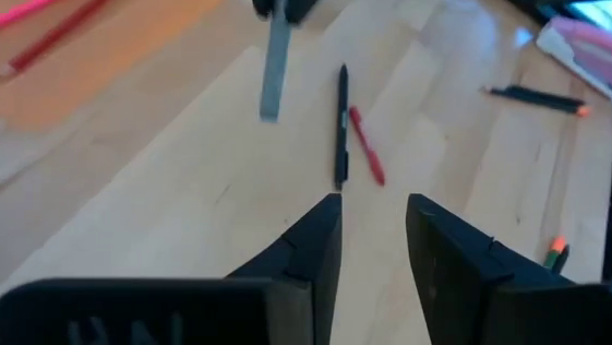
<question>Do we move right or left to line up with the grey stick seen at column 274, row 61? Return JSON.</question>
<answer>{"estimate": "left"}</answer>
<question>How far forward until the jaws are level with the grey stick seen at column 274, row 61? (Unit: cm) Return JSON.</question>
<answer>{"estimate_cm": 5}</answer>
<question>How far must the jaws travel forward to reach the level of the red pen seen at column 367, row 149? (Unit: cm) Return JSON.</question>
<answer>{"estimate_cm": 24}</answer>
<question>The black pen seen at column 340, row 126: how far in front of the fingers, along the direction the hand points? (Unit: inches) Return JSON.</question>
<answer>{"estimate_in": 10}</answer>
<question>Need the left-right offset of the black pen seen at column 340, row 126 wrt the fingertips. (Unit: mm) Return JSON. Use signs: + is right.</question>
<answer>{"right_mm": -14}</answer>
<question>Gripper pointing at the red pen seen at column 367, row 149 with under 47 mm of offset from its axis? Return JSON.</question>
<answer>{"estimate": false}</answer>
